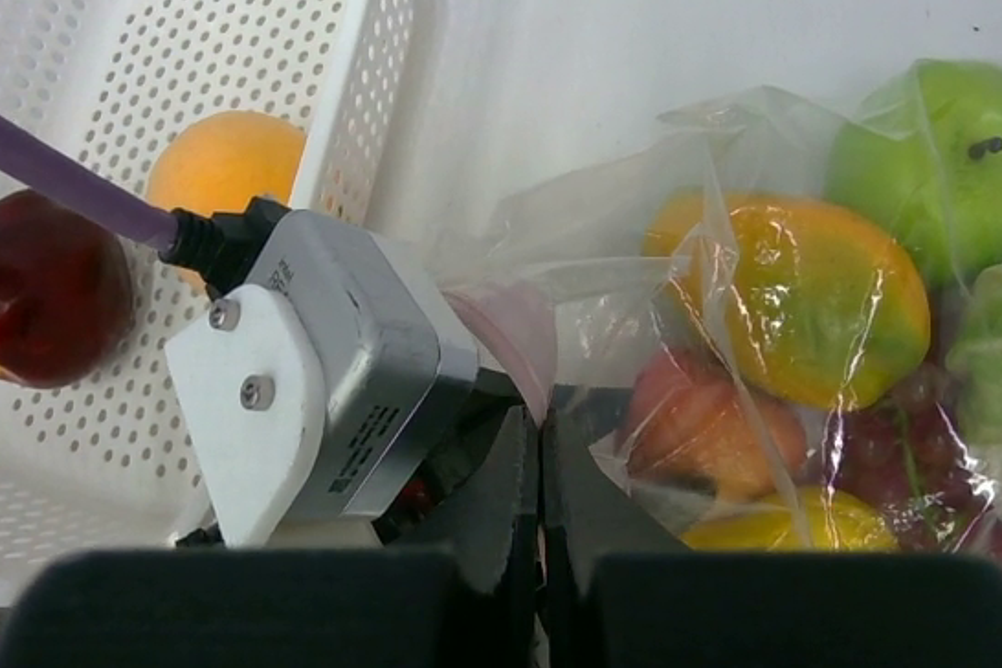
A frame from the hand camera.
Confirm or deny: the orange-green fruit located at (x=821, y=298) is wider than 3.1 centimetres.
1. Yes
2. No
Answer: 1
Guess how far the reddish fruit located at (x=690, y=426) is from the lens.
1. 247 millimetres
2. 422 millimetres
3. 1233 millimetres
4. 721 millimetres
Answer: 1
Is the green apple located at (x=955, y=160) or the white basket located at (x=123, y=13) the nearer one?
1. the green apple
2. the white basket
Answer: 1
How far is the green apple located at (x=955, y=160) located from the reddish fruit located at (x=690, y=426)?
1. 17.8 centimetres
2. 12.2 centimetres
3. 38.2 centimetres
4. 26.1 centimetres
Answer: 2
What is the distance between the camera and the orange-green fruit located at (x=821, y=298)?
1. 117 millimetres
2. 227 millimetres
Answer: 2
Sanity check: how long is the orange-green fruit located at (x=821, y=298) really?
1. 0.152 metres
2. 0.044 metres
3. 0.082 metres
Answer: 3
